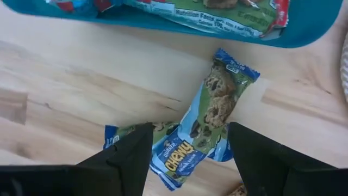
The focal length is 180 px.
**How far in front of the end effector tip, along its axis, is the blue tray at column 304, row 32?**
1.2 cm.

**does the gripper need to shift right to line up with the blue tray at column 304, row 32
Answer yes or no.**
Yes.

